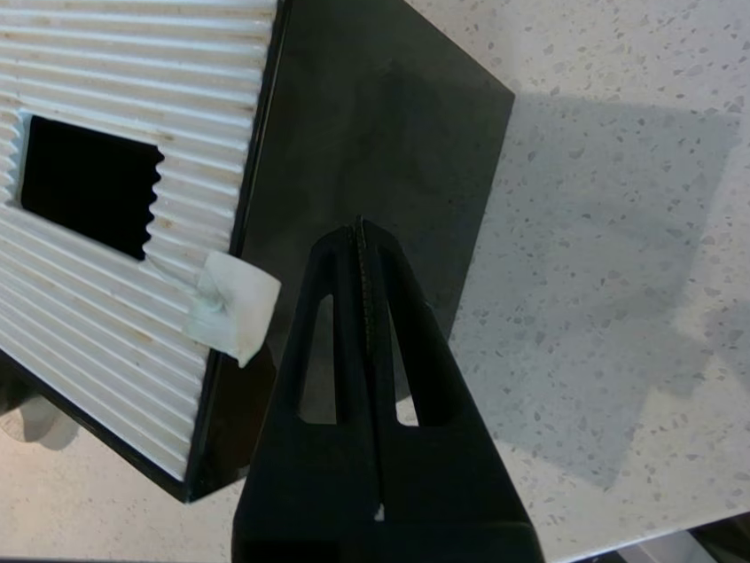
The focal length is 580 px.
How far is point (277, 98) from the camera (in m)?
0.124
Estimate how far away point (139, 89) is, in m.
0.145
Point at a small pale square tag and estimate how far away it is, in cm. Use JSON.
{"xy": [232, 302], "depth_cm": 12.7}
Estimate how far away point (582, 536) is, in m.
0.229
